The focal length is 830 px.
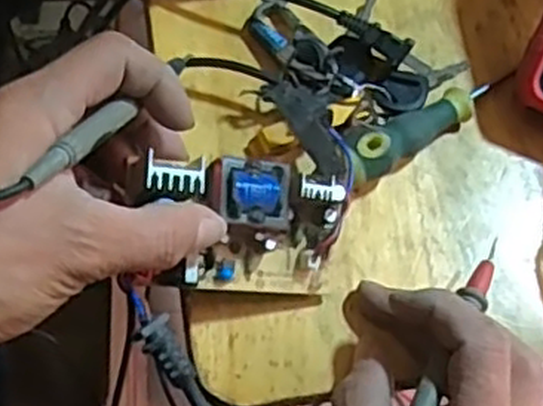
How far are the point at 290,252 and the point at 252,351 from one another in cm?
4.8

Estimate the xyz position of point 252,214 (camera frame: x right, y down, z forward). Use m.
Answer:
(-0.008, 0.004, 0.353)

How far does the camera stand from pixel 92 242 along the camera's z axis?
0.283 meters

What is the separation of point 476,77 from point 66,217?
0.840 ft

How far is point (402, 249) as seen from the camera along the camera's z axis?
405mm

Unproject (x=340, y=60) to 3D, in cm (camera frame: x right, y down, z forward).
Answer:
(3.6, -7.5, 42.9)

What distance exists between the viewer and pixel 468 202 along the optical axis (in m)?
0.417

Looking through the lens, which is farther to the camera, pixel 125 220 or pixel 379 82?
pixel 379 82

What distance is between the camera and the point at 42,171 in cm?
27.9

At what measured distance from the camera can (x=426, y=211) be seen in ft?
1.356

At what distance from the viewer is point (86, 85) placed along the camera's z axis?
30.1 centimetres

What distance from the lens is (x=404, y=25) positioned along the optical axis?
0.456 m

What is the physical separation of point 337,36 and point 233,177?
136 mm

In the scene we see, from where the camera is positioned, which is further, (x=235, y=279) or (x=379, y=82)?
(x=379, y=82)

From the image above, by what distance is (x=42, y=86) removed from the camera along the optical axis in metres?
0.294

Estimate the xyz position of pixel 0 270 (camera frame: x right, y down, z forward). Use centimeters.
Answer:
(-8.9, 2.2, 27.2)

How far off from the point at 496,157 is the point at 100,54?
221 mm

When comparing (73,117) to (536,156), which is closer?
(73,117)

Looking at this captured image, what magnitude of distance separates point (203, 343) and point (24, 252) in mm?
125

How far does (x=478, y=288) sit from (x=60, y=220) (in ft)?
0.599

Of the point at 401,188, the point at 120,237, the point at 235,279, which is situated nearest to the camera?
the point at 120,237

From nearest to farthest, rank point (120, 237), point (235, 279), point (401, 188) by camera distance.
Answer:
point (120, 237), point (235, 279), point (401, 188)

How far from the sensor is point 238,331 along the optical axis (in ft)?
1.252
